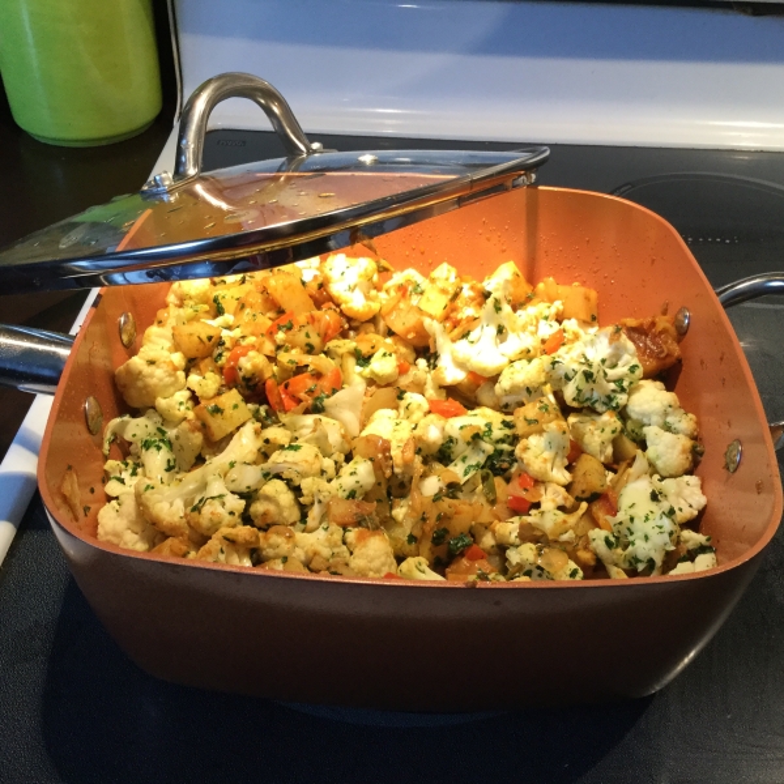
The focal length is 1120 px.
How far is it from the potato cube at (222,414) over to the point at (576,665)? I get 16.9 cm.
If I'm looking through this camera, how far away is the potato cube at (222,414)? That's 43.3 cm.
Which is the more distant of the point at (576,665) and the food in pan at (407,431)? Probably the food in pan at (407,431).
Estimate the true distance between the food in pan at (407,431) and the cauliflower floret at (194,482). Just about 8.3 cm.
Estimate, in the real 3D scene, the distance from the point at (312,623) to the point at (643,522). Just about 12.9 cm.
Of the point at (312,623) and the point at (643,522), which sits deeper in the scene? The point at (643,522), it's more distant.
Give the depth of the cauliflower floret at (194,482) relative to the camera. 40.9 cm, roughly.
